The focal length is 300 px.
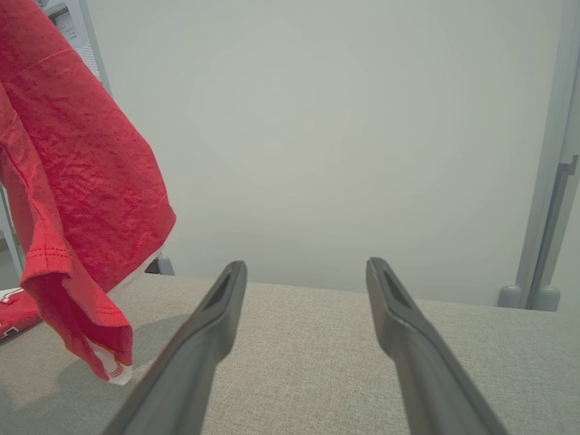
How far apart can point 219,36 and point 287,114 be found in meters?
0.207

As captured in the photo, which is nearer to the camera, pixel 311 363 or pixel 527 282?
pixel 311 363

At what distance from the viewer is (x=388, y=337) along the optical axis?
80 mm

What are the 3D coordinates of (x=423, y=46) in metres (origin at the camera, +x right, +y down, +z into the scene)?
(0.225, -0.289, 0.491)

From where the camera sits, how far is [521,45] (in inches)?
17.46

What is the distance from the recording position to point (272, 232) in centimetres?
74.7

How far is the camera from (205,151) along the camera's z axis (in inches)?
28.56

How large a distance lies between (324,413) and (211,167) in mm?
610

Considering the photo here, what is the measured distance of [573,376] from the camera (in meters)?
0.247

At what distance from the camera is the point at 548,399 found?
0.757ft

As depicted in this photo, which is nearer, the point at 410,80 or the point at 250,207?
the point at 410,80

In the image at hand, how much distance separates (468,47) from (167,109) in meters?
0.635

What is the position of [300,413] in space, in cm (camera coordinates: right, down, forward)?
(0.9, 16.3, 24.7)

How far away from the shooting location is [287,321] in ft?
1.205

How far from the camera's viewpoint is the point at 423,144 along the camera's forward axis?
1.798ft

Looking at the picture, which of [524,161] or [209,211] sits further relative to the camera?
[209,211]

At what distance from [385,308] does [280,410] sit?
223 millimetres
